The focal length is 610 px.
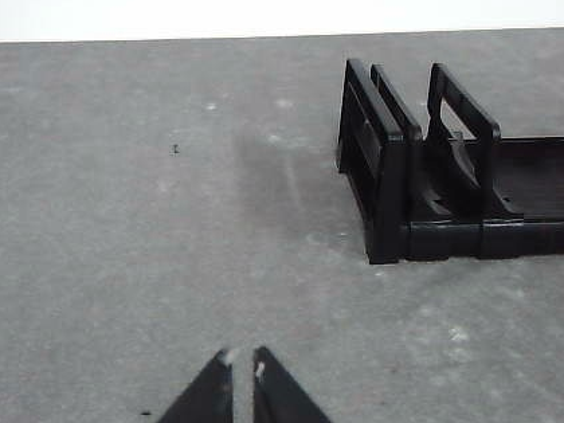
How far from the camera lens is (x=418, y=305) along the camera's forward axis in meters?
0.316

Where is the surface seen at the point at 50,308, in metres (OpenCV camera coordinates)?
(-0.119, 0.050, 0.308)

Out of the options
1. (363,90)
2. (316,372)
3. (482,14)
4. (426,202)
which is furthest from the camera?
(482,14)

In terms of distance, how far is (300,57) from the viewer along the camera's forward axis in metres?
0.650

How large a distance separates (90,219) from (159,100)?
0.200 meters

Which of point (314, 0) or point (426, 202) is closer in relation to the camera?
point (426, 202)

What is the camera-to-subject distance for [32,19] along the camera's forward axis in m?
0.678

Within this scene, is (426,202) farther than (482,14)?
No

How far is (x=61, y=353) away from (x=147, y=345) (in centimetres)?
4.0

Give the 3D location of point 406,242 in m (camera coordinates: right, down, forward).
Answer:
(0.069, 0.017, 0.343)

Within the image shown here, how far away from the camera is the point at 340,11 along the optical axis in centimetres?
71.3

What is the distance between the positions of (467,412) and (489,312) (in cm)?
6.9

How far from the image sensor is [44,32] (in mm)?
688

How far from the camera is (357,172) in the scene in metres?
0.396

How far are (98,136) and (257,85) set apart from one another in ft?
0.550

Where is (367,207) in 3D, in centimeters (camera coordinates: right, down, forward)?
(5.1, -0.2, 36.9)

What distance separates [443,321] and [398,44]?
45.5cm

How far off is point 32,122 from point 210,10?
27.9 centimetres

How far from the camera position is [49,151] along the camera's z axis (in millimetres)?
457

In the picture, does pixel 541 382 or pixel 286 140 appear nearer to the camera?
pixel 541 382

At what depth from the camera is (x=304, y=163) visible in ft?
1.464

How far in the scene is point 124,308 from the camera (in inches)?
12.14

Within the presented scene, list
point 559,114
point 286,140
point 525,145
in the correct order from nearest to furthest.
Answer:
point 525,145 < point 286,140 < point 559,114
